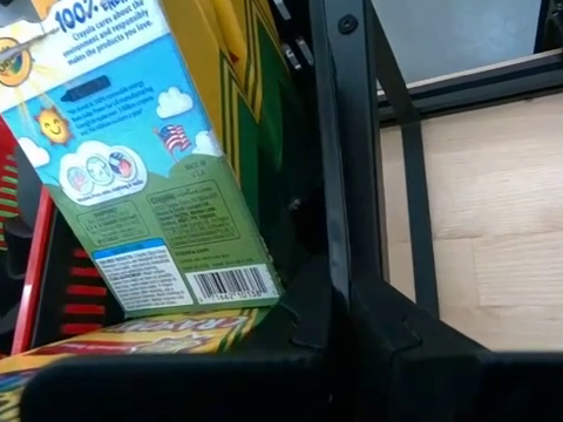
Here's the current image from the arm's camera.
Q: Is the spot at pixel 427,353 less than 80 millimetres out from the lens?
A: Yes.
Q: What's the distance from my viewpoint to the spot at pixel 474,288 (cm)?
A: The camera sees the spot at pixel 474,288 at a depth of 25.7 centimetres.
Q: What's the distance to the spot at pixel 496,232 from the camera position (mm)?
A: From where the picture was taken, the spot at pixel 496,232 is about 260 millimetres away.
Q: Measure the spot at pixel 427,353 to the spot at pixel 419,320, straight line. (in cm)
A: The vector from the spot at pixel 427,353 to the spot at pixel 419,320 has a length of 1.1 centimetres.
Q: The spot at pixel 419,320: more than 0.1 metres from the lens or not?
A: No.
